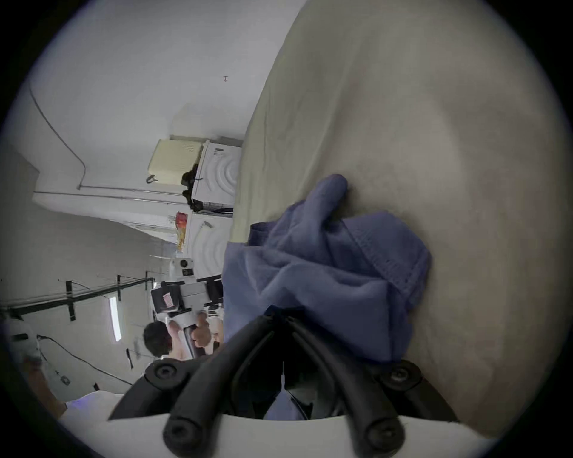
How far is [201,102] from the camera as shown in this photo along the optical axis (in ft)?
3.061

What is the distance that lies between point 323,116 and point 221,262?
1.167 meters

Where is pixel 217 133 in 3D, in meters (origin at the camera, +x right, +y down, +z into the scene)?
(-0.630, -0.873, 1.312)

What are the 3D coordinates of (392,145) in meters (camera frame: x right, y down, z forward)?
(0.047, -0.037, 0.060)

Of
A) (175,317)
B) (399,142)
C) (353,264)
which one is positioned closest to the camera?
(399,142)

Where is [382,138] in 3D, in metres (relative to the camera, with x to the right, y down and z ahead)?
(0.046, -0.043, 0.065)

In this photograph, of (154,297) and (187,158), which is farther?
(187,158)

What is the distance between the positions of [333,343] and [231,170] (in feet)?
4.631

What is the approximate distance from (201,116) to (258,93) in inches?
20.99

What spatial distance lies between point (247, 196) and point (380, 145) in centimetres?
45.0

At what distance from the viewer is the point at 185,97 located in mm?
854

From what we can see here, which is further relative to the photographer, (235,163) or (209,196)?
(235,163)

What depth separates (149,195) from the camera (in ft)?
5.591

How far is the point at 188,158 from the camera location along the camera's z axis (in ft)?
4.078

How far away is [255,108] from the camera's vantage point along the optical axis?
3.293 ft

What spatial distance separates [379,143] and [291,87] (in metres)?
0.202

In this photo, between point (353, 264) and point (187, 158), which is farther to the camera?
point (187, 158)

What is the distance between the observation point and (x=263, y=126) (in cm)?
36.0

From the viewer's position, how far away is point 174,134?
1228mm

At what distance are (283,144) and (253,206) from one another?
7.27 inches

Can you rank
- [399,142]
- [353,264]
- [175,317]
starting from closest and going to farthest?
[399,142] → [353,264] → [175,317]

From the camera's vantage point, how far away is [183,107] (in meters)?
0.943

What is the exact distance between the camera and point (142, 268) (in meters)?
4.722
